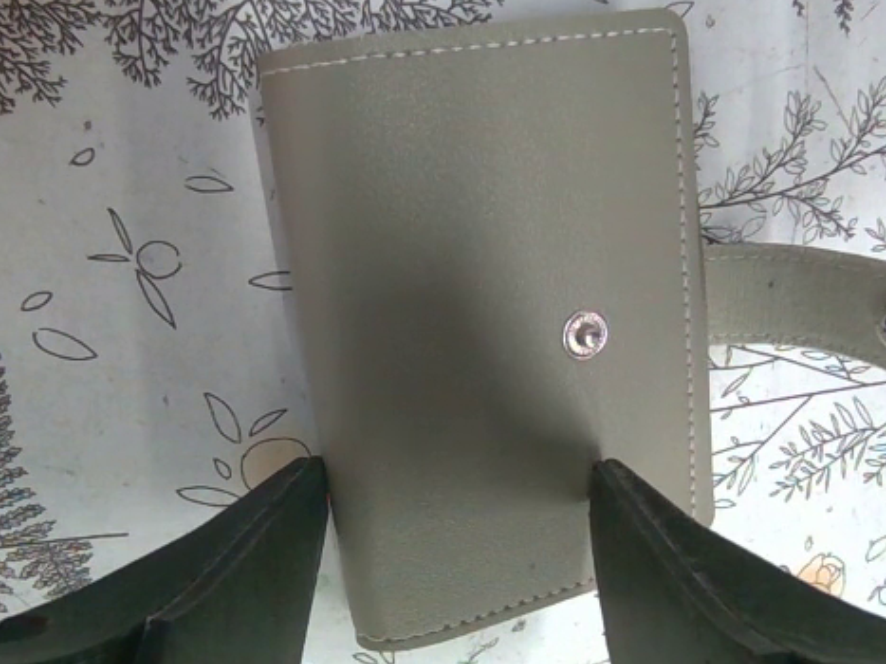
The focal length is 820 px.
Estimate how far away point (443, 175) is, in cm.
13.0
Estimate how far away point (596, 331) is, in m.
0.14
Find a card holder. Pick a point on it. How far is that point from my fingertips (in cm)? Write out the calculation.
Where the fingertips would meet: at (458, 476), depth ≈ 14.9 cm
Card holder: at (480, 213), depth ≈ 13.3 cm
Ahead = object depth − fingertip depth = 13.3 − 14.9 = -1.6 cm
Right of the fingertips ≈ 0.4 cm
Down from the fingertips ≈ -4.5 cm
Distance = √(ahead² + right² + down²) = √((-1.6)² + 0.4² + (-4.5)²) = 4.8 cm
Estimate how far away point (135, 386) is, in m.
0.14
